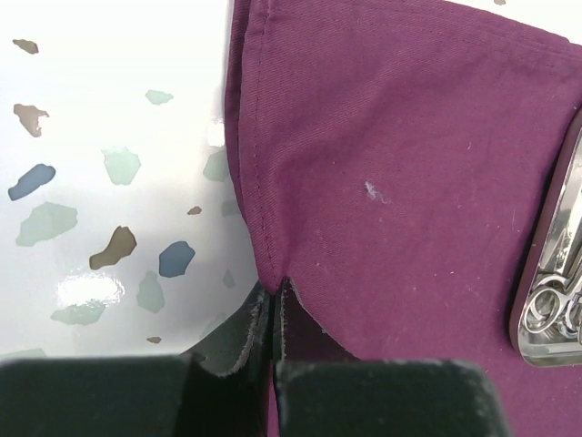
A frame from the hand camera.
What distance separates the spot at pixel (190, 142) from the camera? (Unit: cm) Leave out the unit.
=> 12.9
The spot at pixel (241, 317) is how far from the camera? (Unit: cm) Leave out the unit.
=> 9.8
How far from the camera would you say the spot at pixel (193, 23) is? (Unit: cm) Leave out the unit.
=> 12.0
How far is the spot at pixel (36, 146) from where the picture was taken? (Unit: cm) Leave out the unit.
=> 11.4
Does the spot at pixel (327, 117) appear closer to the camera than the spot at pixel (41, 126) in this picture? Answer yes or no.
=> No.
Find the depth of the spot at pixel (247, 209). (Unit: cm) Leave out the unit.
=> 13.5
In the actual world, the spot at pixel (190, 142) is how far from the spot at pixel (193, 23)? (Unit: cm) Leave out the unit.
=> 4.0
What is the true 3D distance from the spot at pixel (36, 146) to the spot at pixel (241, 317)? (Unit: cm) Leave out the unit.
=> 8.7
